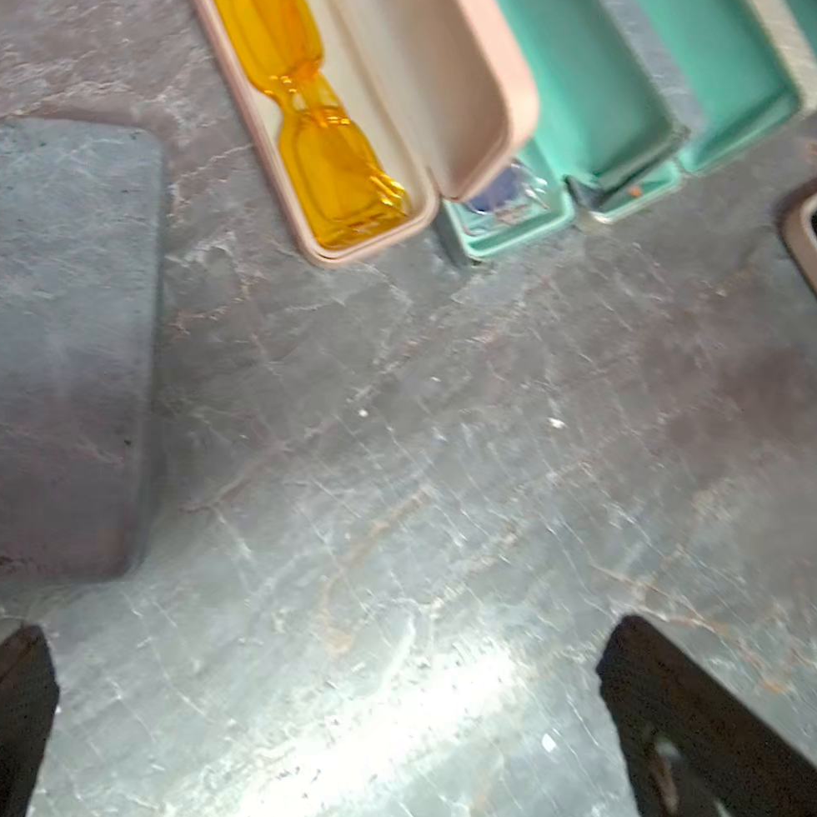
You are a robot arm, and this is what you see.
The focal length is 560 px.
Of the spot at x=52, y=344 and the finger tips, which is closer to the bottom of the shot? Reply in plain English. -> The finger tips are nearer the bottom of the shot than the spot at x=52, y=344.
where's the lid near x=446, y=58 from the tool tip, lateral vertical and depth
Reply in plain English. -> Getting the fingertips onto the lid near x=446, y=58 requires moving 4.8 cm to the right, 7.7 cm up and 19.4 cm forward.
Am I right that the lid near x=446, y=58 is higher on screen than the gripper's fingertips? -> Yes.
